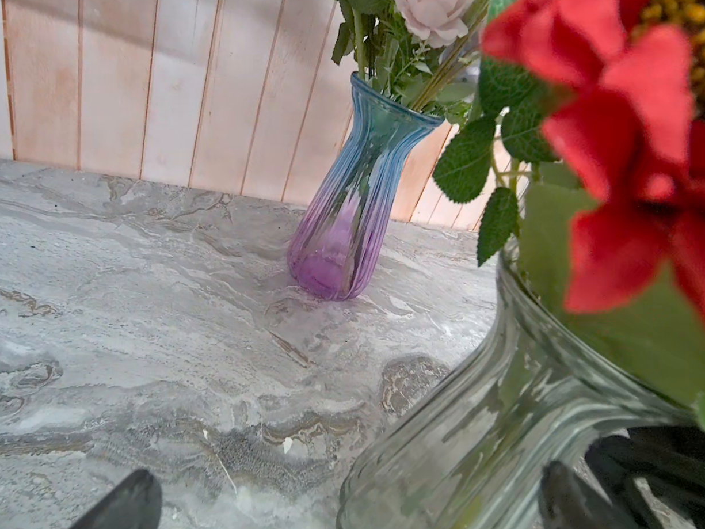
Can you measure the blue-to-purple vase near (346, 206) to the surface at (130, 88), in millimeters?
Around 307 millimeters.
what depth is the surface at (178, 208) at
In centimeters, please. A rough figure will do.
Around 48 centimeters.
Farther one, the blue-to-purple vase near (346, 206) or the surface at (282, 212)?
The surface at (282, 212).
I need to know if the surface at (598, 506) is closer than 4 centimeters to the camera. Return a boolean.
False
